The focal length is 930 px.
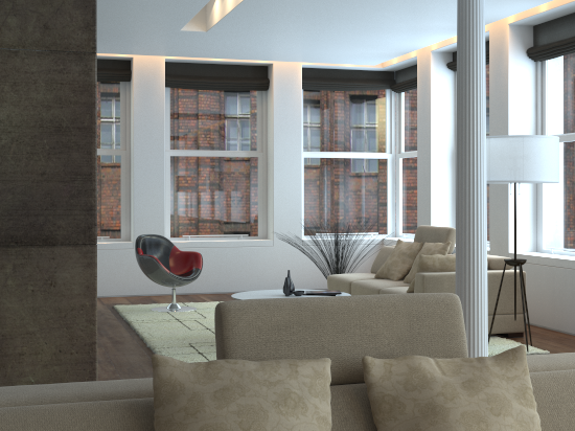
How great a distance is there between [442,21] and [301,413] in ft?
23.9

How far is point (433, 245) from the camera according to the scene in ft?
29.6

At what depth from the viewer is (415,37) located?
10.1 m

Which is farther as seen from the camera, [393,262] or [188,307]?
[188,307]

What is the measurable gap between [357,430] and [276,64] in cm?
986

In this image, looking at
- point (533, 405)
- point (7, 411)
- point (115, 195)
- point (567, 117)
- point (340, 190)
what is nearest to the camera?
point (7, 411)

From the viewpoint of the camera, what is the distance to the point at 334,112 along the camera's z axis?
1279 centimetres

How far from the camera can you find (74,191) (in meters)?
4.85

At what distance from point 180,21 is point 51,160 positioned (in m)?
4.71

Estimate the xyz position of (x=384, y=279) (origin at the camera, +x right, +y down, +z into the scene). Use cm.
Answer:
(99, 66, 952)

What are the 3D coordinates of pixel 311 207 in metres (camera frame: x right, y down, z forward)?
(0.32, -0.11, 12.68)

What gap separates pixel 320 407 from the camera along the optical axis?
256 cm

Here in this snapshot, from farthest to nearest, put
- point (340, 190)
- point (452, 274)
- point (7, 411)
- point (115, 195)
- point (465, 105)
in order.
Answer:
1. point (340, 190)
2. point (115, 195)
3. point (452, 274)
4. point (465, 105)
5. point (7, 411)

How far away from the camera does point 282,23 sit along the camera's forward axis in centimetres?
932

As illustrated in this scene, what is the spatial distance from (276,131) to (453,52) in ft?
8.31

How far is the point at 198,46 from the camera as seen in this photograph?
10.8 m

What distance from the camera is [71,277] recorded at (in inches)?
191

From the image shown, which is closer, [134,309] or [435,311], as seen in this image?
[435,311]

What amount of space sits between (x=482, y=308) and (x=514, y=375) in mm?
2461

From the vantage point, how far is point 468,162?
517 cm

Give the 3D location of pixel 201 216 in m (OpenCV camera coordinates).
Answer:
(-1.14, 0.01, 12.26)

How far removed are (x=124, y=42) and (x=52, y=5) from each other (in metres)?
5.80

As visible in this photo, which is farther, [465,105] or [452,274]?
[452,274]
